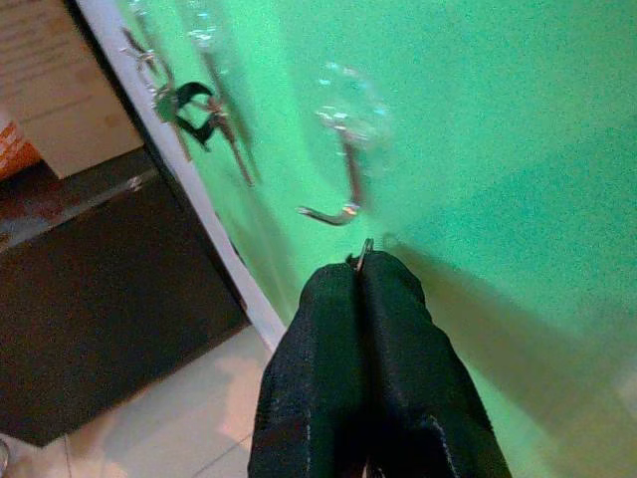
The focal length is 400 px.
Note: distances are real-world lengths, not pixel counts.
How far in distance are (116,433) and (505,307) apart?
110.3cm

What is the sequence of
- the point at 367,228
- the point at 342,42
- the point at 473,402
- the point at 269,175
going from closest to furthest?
the point at 473,402
the point at 342,42
the point at 367,228
the point at 269,175

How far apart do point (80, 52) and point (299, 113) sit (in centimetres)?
76.3

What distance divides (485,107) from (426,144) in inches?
0.63

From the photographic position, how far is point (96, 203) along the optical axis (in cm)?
72.6

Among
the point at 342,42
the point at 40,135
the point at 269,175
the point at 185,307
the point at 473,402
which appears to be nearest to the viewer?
the point at 473,402

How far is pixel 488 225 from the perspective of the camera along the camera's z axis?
7.5 cm

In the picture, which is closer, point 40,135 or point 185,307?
point 40,135

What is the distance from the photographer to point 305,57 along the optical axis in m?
0.098

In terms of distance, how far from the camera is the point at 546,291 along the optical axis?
0.072 metres

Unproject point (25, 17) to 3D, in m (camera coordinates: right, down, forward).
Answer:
(-0.470, -0.354, 0.642)

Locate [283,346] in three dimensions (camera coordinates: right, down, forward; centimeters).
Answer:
(-0.6, 2.0, 7.2)

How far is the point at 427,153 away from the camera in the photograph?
0.259ft

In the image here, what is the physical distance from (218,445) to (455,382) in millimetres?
957

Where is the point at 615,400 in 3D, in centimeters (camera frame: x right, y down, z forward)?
(5.4, 2.9, 7.2)

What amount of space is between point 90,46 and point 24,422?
0.793 m

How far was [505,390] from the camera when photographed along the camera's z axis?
0.326ft

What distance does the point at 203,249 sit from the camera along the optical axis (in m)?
0.857

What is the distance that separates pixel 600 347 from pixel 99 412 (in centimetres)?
110.8

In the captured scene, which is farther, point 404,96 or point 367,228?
point 367,228

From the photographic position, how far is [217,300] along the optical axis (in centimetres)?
92.1

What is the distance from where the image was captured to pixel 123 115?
769mm

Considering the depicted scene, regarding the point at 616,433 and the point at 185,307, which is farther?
the point at 185,307
